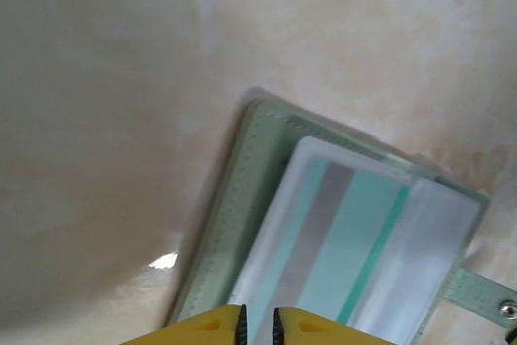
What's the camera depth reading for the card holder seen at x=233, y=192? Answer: 4.2 inches.
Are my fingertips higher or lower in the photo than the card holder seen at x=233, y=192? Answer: Lower.
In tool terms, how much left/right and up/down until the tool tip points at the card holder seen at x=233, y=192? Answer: Left 0.3 inches, then up 0.9 inches.
